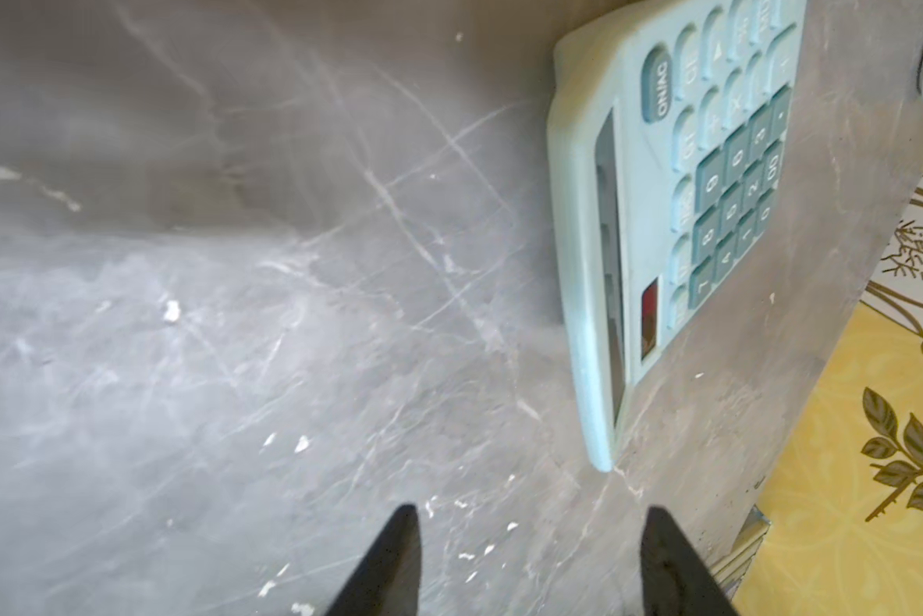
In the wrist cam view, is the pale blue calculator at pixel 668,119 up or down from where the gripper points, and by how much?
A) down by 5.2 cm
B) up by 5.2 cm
B)
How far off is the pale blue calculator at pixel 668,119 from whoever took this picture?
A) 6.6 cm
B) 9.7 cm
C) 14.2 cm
C)
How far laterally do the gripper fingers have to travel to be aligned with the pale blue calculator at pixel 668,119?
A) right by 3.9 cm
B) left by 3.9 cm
A)
